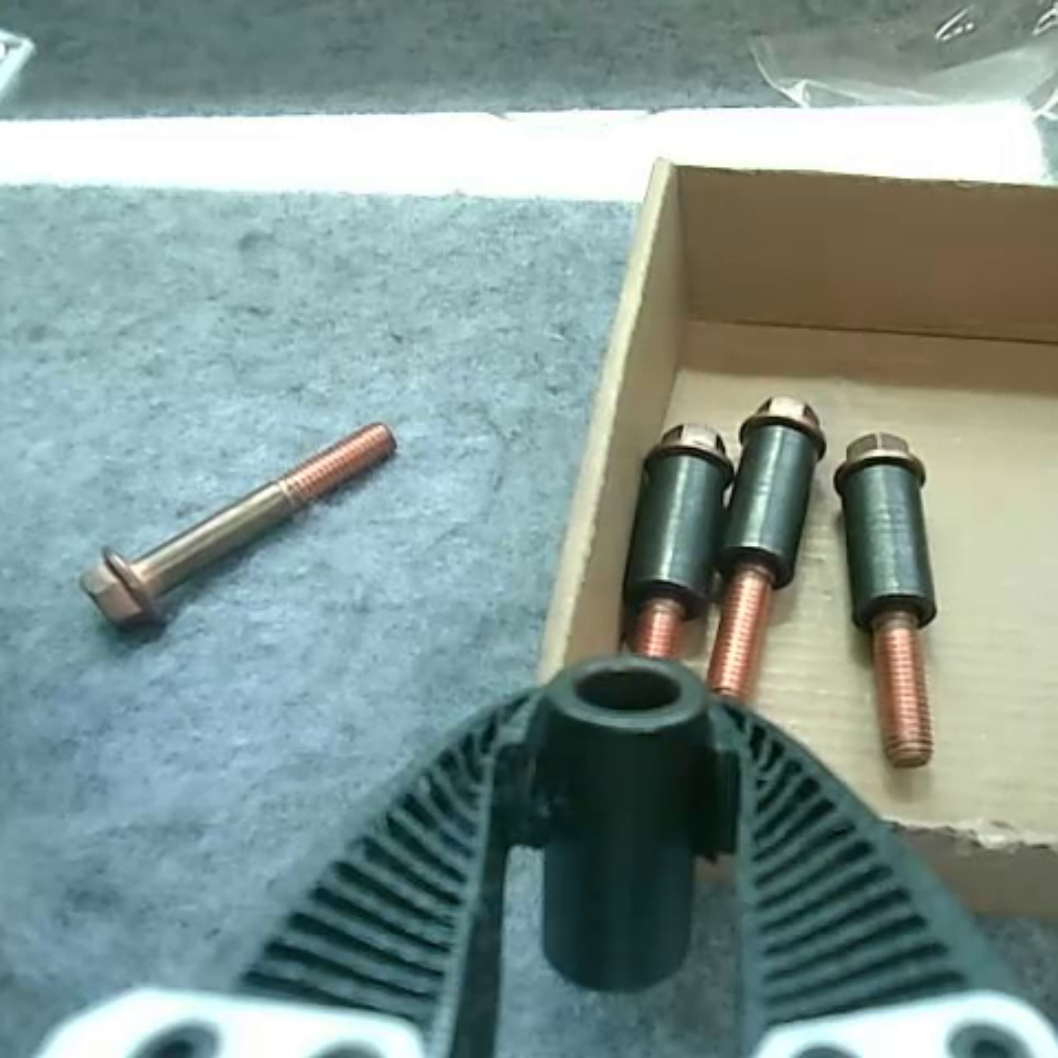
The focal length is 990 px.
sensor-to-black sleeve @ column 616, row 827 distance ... 5in
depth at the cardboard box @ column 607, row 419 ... 7in
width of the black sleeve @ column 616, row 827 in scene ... 1in
